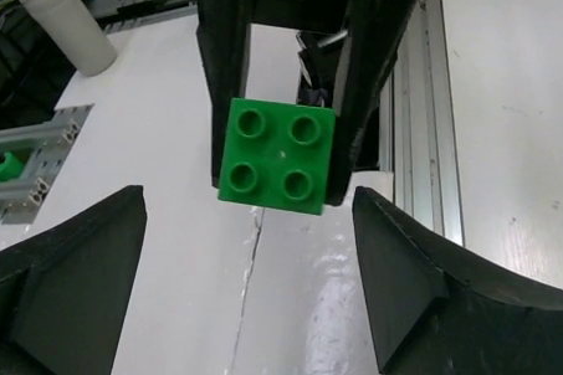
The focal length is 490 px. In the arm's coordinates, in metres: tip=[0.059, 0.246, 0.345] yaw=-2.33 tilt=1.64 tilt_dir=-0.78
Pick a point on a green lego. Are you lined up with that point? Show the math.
Green lego: pixel (276, 154)
Going straight down, the gripper lands at: (247, 195)
Offset right in the picture ≈ 0.012 m
Offset up in the picture ≈ 0.008 m
Picture right, in the arm's axes = (cos(yaw), sin(yaw)) = (cos(-2.33), sin(-2.33)) = (-0.688, -0.725)
Picture up, in the arm's axes = (-sin(yaw), cos(yaw)) = (0.725, -0.688)
Move = offset right × picture right + offset up × picture up = 0.012 × (-0.688, -0.725) + 0.008 × (0.725, -0.688) = (-0.002, -0.014) m
New position = tip + move = (0.059, 0.246) + (-0.002, -0.014) = (0.057, 0.232) m
Distance to move = √((-0.002)² + (-0.014)²) = 0.014 m
Lined up (within 0.02 m)? 0.014 < 0.02, so yes
